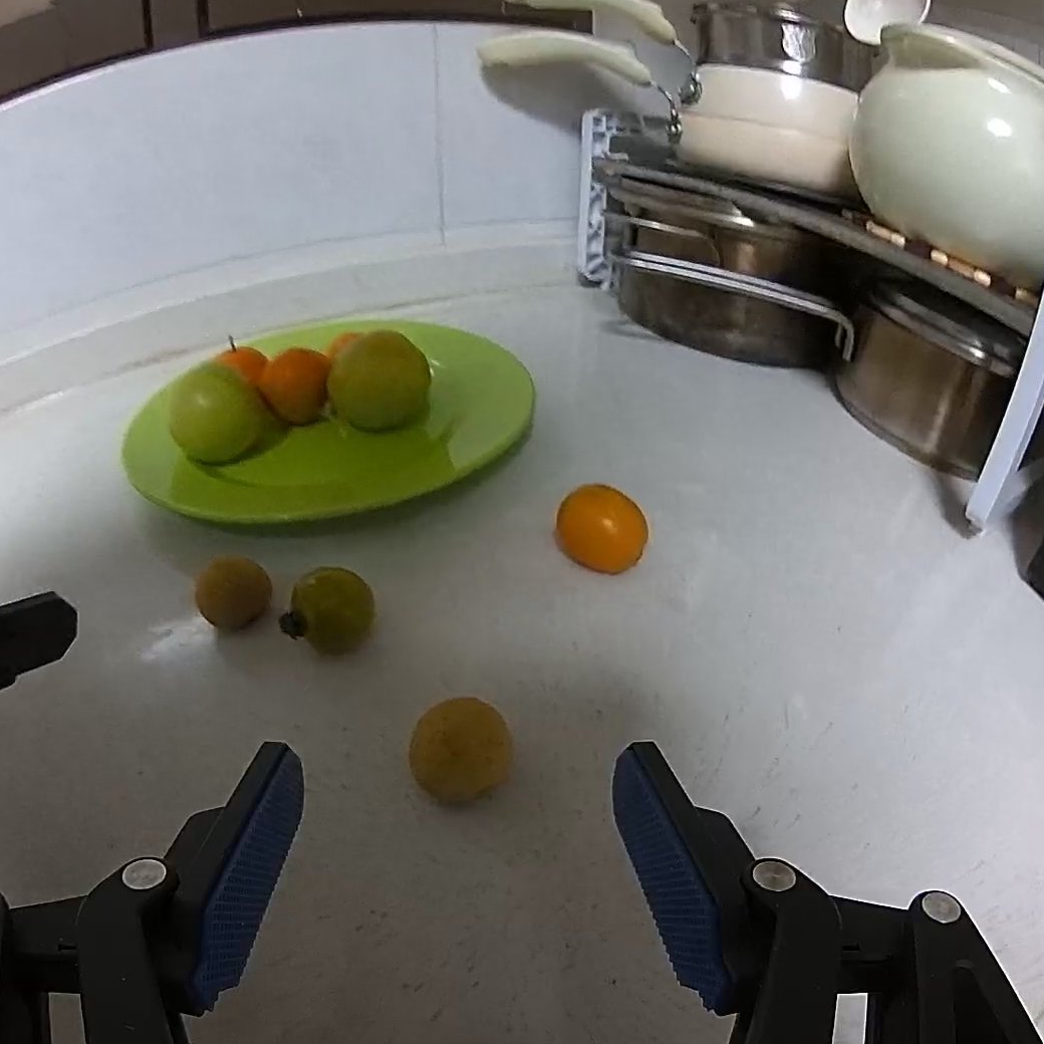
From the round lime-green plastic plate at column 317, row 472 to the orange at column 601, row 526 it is 13.7 centimeters.
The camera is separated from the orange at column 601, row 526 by 21.9 centimeters.
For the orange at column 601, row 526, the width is 3.5 centimeters.
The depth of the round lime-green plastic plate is 28.1 centimeters.
